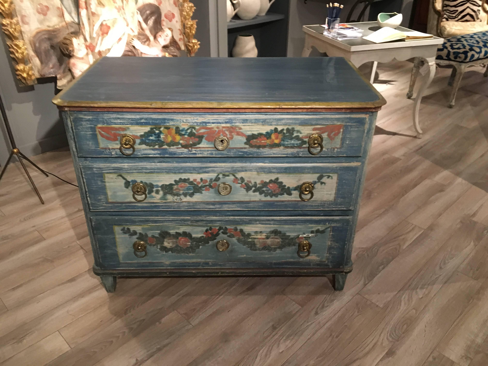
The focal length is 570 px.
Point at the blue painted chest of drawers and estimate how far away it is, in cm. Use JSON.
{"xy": [221, 164], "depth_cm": 201.2}
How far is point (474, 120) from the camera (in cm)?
398.4
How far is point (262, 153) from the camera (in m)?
1.994
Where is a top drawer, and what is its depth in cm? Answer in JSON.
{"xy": [220, 132], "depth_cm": 194.7}
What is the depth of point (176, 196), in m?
2.075
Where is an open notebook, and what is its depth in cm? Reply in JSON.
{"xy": [394, 35], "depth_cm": 312.9}
